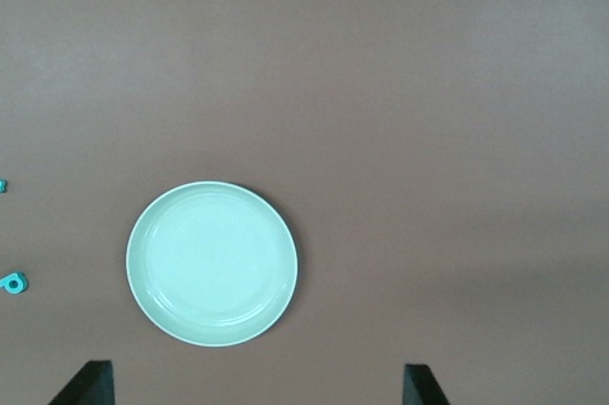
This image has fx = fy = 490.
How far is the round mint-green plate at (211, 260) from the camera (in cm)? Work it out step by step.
Real size ≈ 19.7 cm
Opposite edges: (126, 264), (296, 264)
Size in pixels = 296 − 126 = 170 px
Depth = focal length × real size / size in pixels = 490 × 19.7 / 170 = 56.8 cm
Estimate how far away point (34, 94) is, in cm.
56.6
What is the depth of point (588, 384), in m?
0.597
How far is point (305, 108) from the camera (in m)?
0.557
